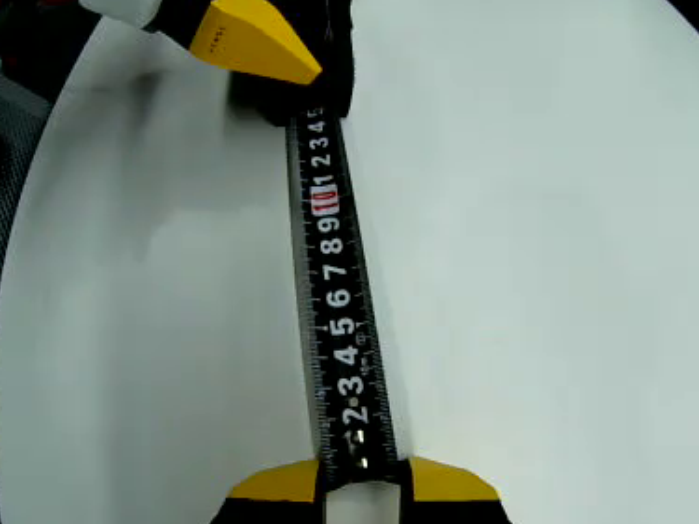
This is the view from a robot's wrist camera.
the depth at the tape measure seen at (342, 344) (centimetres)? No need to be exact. Roughly 12 centimetres from the viewpoint.
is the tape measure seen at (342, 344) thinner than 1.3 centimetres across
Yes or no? No
